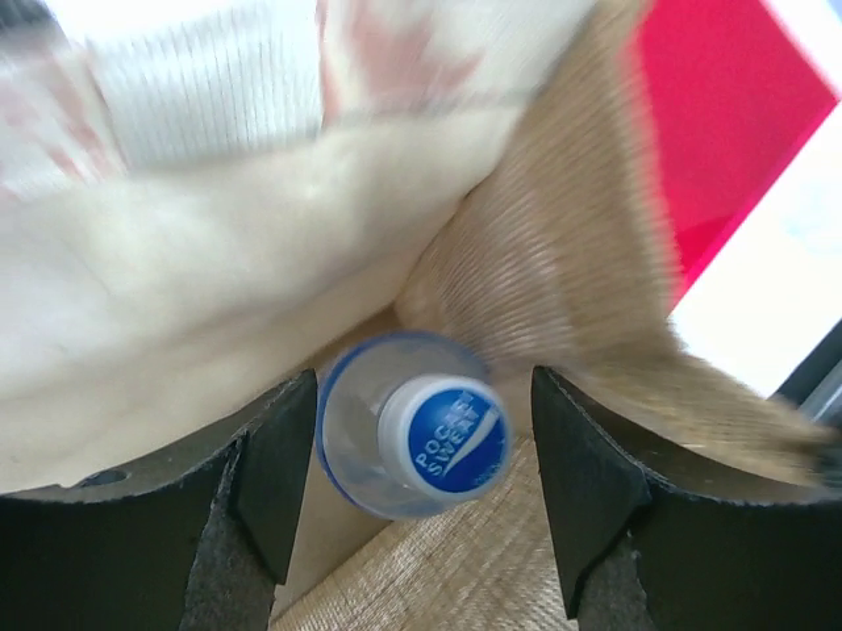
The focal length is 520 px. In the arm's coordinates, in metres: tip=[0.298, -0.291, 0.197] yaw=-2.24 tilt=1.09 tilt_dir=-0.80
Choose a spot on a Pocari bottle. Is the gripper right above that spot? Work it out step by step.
Pocari bottle: at (413, 427)
Where the gripper would land: (422, 381)
Gap right in the image ~ -0.008 m
Gap up in the image ~ -0.013 m
Image right, in the arm's axes = (cos(yaw), sin(yaw)) = (cos(-2.24), sin(-2.24)) = (-0.620, -0.784)
Image up, in the arm's axes = (-sin(yaw), cos(yaw)) = (0.784, -0.620)
Move = gap right * image right + gap up * image up = -0.008 * (-0.620, -0.784) + (-0.013) * (0.784, -0.620) = (-0.005, 0.014) m
Goal = tip + move = (0.298, -0.291) + (-0.005, 0.014) = (0.293, -0.277) m
Distance to move = sqrt((-0.005)**2 + 0.014**2) = 0.015 m
Lined up (within 0.02 m)? 0.015 < 0.02, so yes
